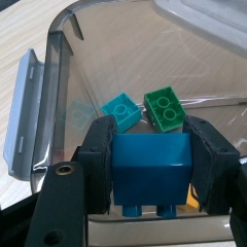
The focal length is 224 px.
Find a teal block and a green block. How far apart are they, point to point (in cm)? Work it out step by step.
Teal block: pixel (122, 110), depth ≈ 24.3 cm
Green block: pixel (164, 108), depth ≈ 23.6 cm
Difference in the image plane ≈ 4.4 cm
Depth difference = 24.3 - 23.6 = 0.7 cm
Total distance = sqrt(difference in the image plane^2 + depth difference^2) = sqrt(4.4^2 + 0.7^2) = 4.5 cm
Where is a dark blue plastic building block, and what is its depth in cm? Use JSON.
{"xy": [151, 167], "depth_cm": 9.0}
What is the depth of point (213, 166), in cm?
7.5
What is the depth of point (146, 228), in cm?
7.8
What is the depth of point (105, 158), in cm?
8.0
